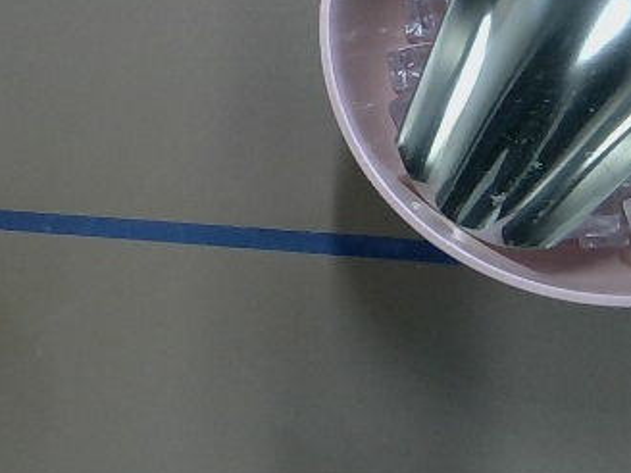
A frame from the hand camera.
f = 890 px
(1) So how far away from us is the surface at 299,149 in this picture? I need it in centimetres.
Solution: around 42.1 cm
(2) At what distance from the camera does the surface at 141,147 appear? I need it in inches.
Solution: around 17.0 in
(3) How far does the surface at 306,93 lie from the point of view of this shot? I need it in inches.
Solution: around 16.6 in
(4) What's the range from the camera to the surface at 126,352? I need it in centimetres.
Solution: around 42.5 cm
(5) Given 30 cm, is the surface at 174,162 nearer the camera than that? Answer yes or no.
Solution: no
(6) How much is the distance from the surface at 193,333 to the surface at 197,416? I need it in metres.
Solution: around 0.037 m
